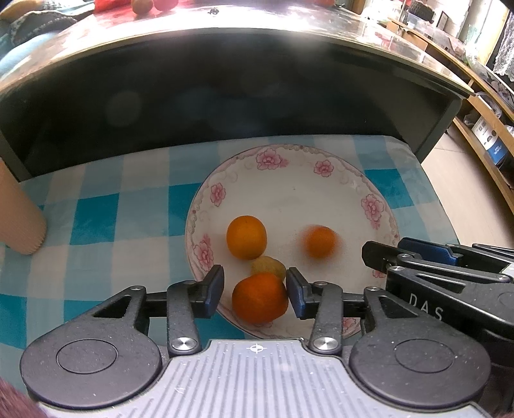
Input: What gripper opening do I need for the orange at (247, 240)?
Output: 31 mm.
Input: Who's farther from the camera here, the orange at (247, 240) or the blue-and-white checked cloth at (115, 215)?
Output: The blue-and-white checked cloth.
